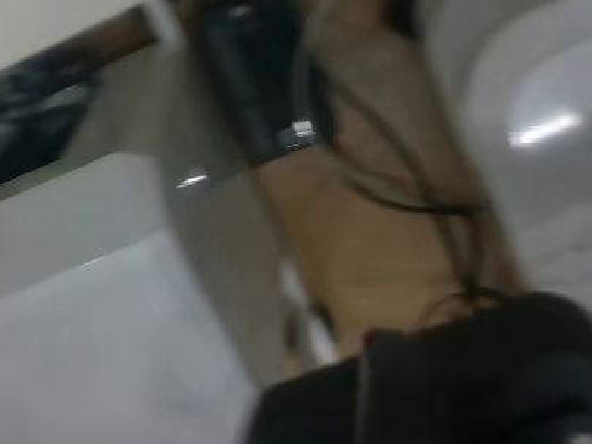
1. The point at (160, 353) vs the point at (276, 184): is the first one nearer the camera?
yes
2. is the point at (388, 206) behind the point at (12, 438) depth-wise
yes
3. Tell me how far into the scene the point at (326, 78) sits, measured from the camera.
18.1 inches
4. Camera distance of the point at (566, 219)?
16.9 inches
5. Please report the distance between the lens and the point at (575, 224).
16.9 inches
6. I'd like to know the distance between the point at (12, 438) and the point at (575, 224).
10.6 inches
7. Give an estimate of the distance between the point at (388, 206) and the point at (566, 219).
3.9 inches
